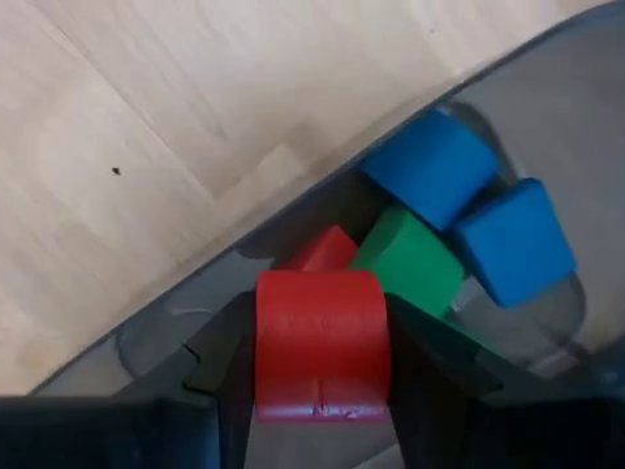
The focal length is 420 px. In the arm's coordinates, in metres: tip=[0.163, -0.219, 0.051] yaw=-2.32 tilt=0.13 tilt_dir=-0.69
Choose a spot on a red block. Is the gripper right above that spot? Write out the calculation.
Red block: pixel (322, 341)
Spot straight below the gripper: (320, 309)
Offset right in the image ≈ -0.001 m
Offset up in the image ≈ 0.001 m
Image right, in the arm's axes = (cos(yaw), sin(yaw)) = (cos(-2.32), sin(-2.32)) = (-0.681, -0.732)
Image up, in the arm's axes = (-sin(yaw), cos(yaw)) = (0.732, -0.681)
Move = offset right · image right + offset up · image up = -0.001 · (-0.681, -0.732) + 0.001 · (0.732, -0.681) = (0.001, 0.000) m
New position = tip + move = (0.163, -0.219) + (0.001, 0.000) = (0.164, -0.219) m
Length of the move = √(0.001² + 0.000²) = 0.001 m
Lined up (within 0.02 m)? 0.001 < 0.02, so yes
